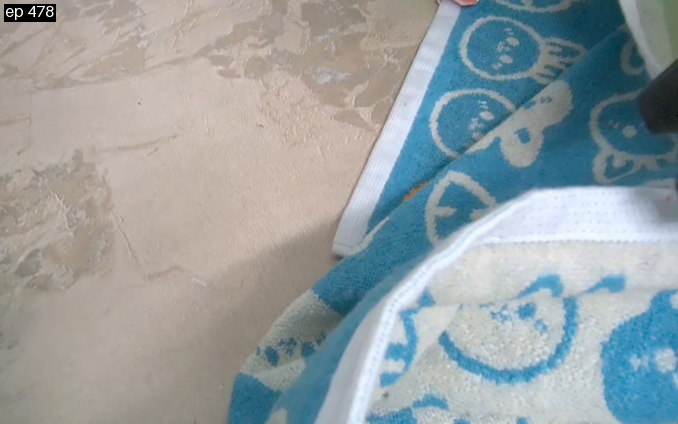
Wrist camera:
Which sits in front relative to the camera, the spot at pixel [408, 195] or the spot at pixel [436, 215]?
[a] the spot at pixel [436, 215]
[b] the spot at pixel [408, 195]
[a]
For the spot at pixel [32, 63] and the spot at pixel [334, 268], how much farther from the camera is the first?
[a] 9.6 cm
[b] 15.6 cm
[a]
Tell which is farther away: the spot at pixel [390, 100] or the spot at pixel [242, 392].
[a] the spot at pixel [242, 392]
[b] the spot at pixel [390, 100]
[b]
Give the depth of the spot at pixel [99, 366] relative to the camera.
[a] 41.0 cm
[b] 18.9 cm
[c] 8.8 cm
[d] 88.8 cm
[b]
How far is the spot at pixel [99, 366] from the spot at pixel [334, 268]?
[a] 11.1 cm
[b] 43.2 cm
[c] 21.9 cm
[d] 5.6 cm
[a]
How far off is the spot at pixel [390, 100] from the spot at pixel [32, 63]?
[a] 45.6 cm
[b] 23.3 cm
[b]
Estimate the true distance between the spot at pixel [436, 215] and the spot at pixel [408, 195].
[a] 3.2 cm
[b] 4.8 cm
[a]
